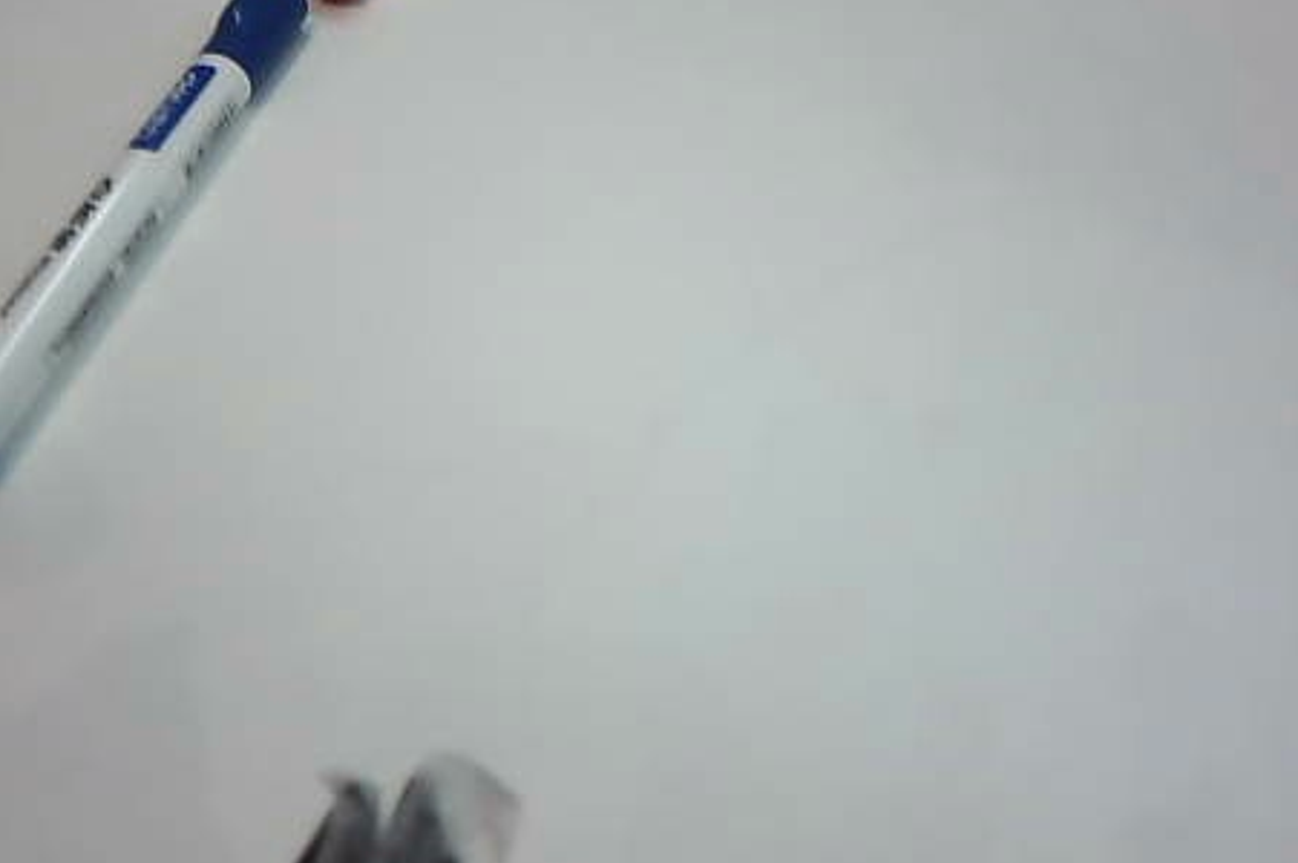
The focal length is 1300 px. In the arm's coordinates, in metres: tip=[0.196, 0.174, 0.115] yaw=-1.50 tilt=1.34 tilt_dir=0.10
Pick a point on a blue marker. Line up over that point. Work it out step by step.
Blue marker: at (110, 245)
Where the gripper would land: below the picture
Gap right in the picture ≈ -0.083 m
Gap up in the picture ≈ 0.146 m
Picture right, in the arm's axes = (cos(yaw), sin(yaw)) = (cos(-1.50), sin(-1.50)) = (0.071, -0.997)
Picture up, in the arm's axes = (-sin(yaw), cos(yaw)) = (0.997, 0.071)
Move = gap right × picture right + gap up × picture up = -0.083 × (0.071, -0.997) + 0.146 × (0.997, 0.071) = (0.140, 0.093) m
Goal = tip + move = (0.196, 0.174) + (0.140, 0.093) = (0.336, 0.267) m
Distance to move = √(0.140² + 0.093²) = 0.168 m
Already lined up (within 0.02 m)? 0.168 ≥ 0.02, so no
